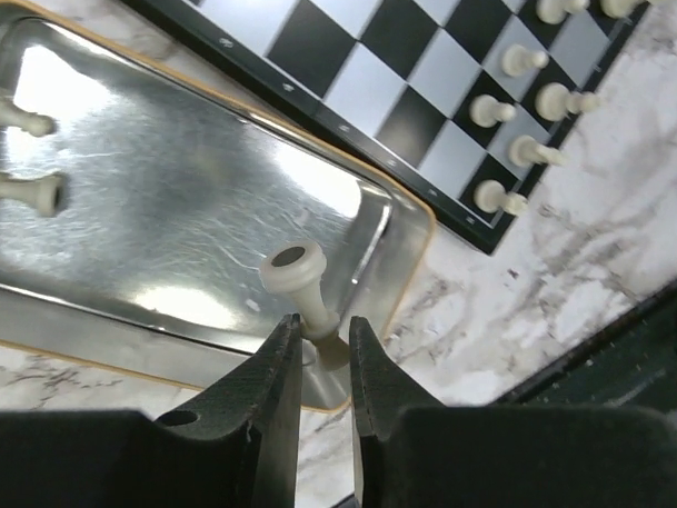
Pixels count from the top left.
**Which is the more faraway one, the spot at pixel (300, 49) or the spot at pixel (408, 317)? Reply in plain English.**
The spot at pixel (408, 317) is more distant.

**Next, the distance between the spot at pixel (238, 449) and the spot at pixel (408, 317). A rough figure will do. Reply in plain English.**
Estimated: 26 cm.

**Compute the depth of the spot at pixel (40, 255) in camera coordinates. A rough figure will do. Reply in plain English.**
I'd estimate 22 cm.

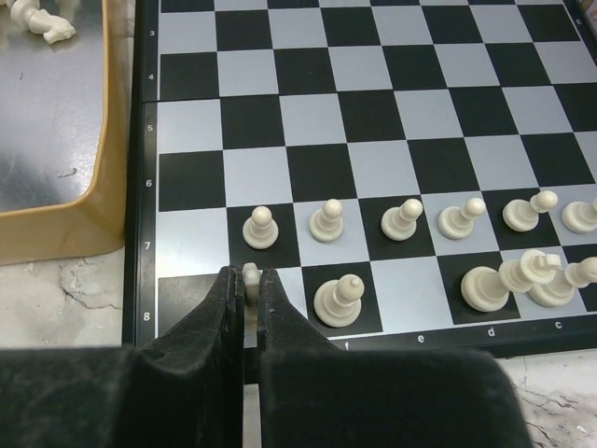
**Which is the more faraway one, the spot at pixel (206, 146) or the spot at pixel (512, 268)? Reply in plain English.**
The spot at pixel (206, 146) is more distant.

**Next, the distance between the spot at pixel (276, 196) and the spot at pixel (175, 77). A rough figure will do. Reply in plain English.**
Estimated: 9 cm.

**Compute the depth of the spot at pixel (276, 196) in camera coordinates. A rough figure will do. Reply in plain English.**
I'd estimate 19 cm.

